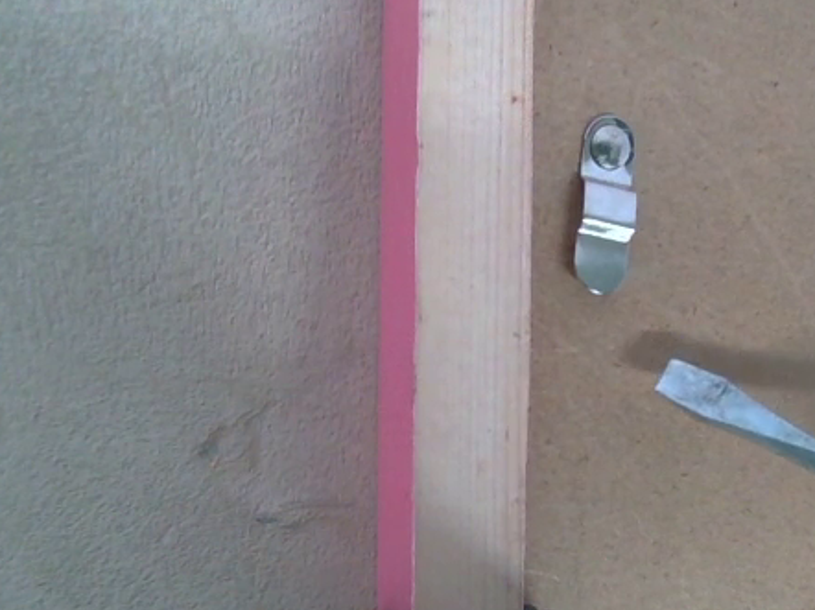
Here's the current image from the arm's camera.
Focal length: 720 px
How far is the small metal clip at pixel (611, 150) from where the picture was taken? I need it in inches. 4.0
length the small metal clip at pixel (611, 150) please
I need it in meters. 0.025
